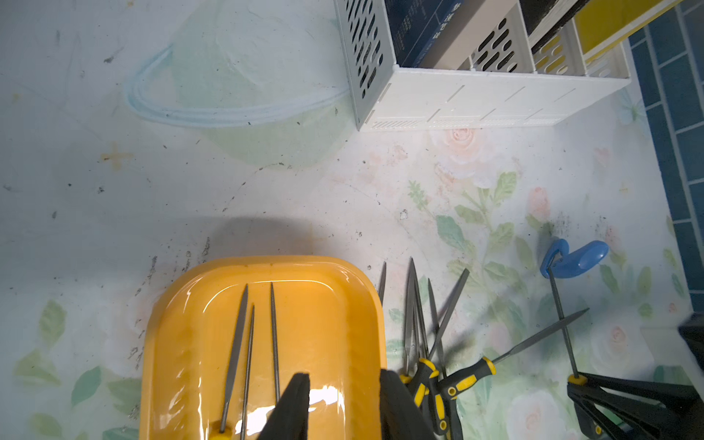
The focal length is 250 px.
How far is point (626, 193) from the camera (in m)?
0.421
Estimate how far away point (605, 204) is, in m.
0.402
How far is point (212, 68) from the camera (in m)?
0.254
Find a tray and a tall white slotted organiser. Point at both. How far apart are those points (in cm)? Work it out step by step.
Tray: at (328, 306), depth ≈ 25.3 cm
Tall white slotted organiser: at (512, 87), depth ≈ 26.1 cm
Offset in the image plane ≈ 28.9 cm
Depth offset = 26.1 - 25.3 = 0.8 cm
Distance = sqrt(offset in the image plane^2 + depth offset^2) = sqrt(28.9^2 + 0.8^2) = 28.9 cm
